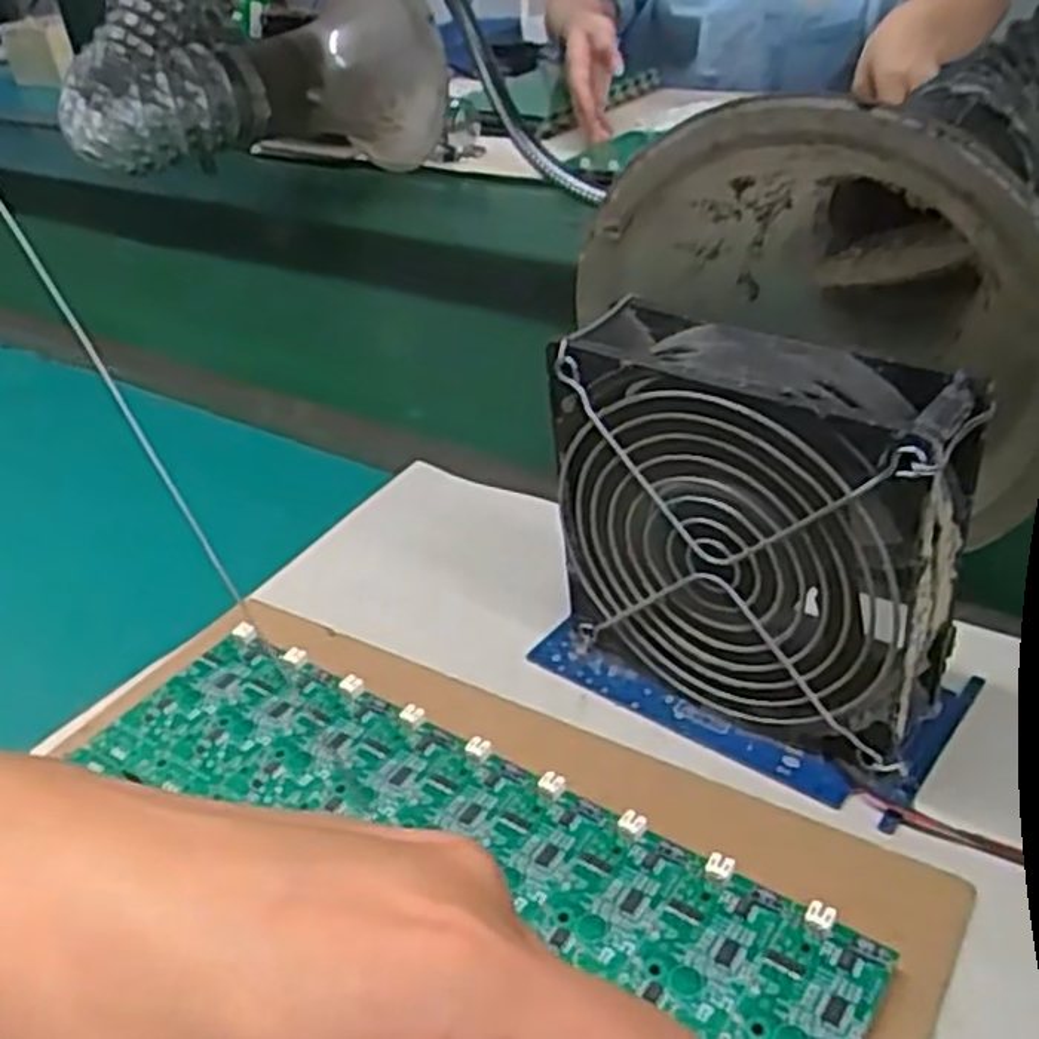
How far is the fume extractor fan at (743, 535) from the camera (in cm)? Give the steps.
Edges: (551, 421), (970, 515)
Physical size ≈ 13.3 cm
Size in pixels = √((970 − 551)² + (515 − 421)²) = 429 px
Focal length ≈ 1010 px
Depth = focal length × physical size / size in pixels = 1010 × 13.3 / 429 = 31.3 cm
